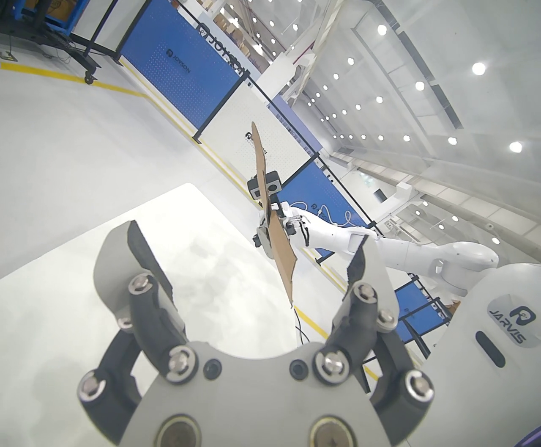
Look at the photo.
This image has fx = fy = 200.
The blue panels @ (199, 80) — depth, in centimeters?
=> 270.2 cm from the camera.
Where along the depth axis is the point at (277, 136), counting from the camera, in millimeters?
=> About 2856 mm.
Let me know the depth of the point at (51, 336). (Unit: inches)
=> Approximately 8.6 in.
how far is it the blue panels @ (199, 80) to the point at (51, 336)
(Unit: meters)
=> Estimated: 3.326 m.
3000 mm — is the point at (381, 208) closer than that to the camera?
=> no
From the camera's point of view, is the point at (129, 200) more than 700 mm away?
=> yes
